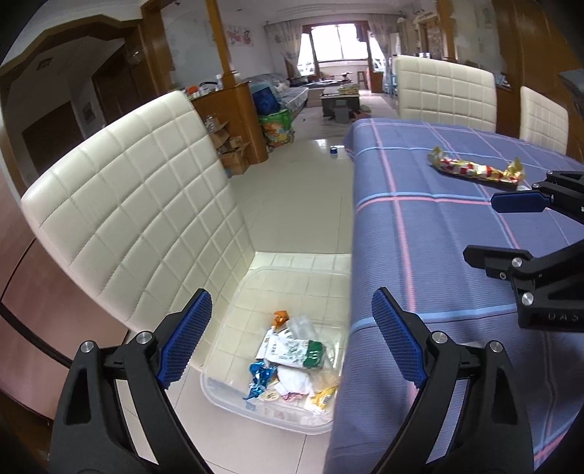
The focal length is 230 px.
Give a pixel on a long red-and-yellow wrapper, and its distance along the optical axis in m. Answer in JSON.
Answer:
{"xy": [474, 170], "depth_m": 0.254}

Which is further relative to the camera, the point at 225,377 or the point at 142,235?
the point at 225,377

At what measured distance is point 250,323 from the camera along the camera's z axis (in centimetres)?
51.1

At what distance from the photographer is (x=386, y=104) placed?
3.57 m

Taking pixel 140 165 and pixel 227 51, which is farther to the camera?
pixel 227 51

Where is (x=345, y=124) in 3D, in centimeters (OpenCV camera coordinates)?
(75.3, -155.2, 284.3)

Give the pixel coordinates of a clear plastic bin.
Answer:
(219, 395)

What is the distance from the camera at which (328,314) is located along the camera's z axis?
0.49m

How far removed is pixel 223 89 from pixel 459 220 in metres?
2.24

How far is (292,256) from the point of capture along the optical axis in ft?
2.15

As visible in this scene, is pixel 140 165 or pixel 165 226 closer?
pixel 140 165

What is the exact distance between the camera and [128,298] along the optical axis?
265 millimetres

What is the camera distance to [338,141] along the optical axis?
2.38 meters

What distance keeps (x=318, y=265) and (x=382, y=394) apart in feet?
1.62

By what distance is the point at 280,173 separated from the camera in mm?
2013

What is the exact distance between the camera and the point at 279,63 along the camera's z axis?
4525 mm

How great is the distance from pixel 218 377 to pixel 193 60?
104.49 inches

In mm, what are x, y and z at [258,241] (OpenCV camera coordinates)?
(-210, 45, 1412)

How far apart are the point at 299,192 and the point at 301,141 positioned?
1148mm

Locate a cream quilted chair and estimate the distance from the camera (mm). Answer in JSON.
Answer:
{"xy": [139, 204], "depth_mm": 302}
